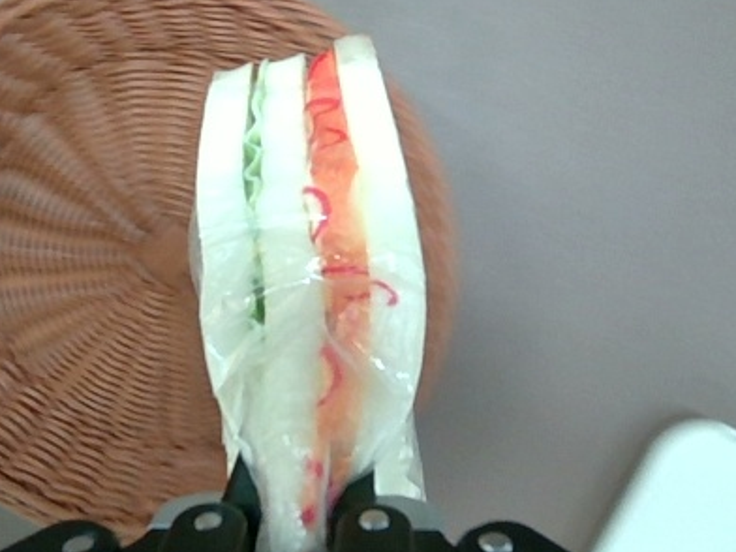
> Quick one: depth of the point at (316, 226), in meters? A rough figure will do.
0.15 meters
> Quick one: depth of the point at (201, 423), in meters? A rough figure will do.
0.41 meters
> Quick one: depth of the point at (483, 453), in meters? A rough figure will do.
0.43 meters
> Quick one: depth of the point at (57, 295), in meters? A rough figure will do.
0.40 meters
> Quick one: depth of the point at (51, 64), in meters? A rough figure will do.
0.37 meters
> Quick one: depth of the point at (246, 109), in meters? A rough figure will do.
0.17 meters
